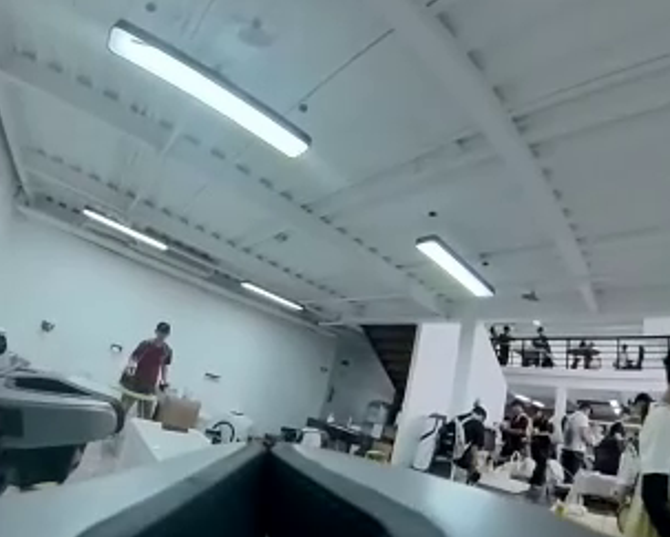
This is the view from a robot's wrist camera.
How far away from the viewer does the spot at pixel [335, 354] sit? Report lengths in m.
Answer: 5.55
does the camera sit more than 2 m from the spot at pixel [370, 266]
True or false?
Answer: True
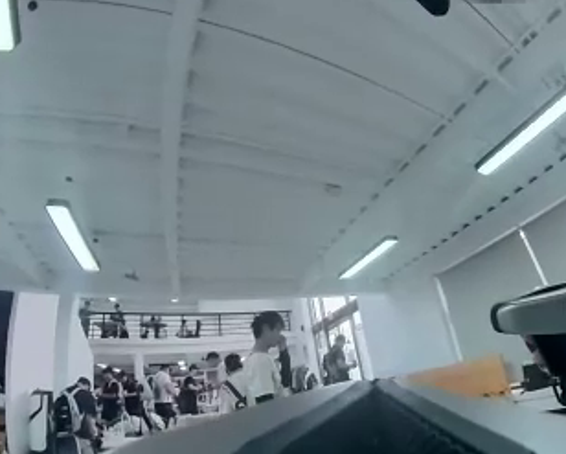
How far away from the viewer does the spot at pixel [552, 78] sit? Report lengths in m.
Answer: 1.31
does the camera sit more than 1 m from the spot at pixel [120, 219]
True or false?
Answer: True
